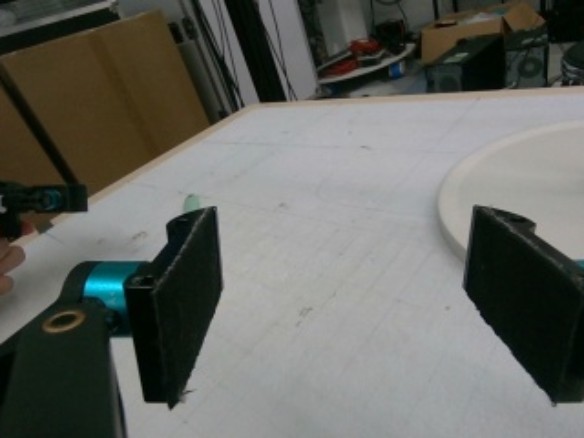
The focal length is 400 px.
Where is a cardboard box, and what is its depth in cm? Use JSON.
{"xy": [103, 84], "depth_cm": 177.4}
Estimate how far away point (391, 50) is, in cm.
291.4
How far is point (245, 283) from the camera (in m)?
0.287
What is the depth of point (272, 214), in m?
0.362
